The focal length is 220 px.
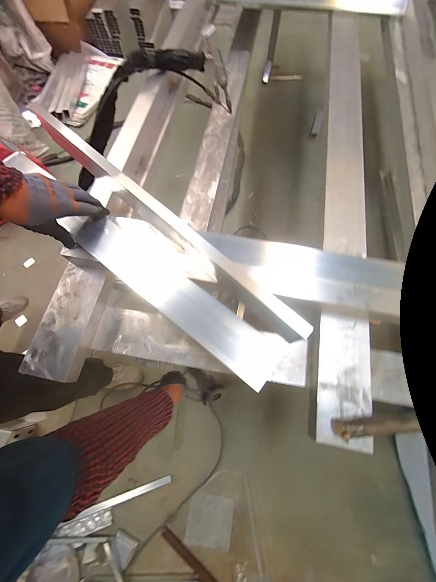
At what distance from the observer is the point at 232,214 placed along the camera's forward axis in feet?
4.92

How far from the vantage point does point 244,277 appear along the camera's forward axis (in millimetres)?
355

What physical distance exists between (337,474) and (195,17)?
204.2 cm

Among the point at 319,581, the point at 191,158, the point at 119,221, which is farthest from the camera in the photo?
the point at 191,158

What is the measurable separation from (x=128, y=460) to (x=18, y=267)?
5.097 ft

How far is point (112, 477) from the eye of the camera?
35.4 centimetres

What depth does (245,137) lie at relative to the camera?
163.4 cm

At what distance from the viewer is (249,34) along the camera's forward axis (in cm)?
102.6

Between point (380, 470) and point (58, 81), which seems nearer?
point (380, 470)

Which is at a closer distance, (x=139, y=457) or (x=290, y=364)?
(x=290, y=364)

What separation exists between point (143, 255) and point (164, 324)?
0.528 ft

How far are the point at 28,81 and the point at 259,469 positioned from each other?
10.572 feet

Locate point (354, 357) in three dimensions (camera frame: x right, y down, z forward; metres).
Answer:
(0.268, 0.130, 0.431)

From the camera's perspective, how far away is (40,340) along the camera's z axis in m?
0.45

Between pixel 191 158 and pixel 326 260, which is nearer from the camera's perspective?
pixel 326 260

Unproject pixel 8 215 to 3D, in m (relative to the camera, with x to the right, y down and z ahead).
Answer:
(-0.341, -0.123, 0.357)

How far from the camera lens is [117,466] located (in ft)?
1.20

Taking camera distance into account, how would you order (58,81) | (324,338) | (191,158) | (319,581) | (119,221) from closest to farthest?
1. (324,338)
2. (119,221)
3. (319,581)
4. (191,158)
5. (58,81)

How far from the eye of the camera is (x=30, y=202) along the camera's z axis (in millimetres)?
363

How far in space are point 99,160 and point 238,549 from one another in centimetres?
145.2

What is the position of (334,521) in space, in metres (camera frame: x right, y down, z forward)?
(0.469, 0.925, 0.882)

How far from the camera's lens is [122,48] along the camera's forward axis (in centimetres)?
185.9

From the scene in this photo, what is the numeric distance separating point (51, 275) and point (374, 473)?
2.00 meters
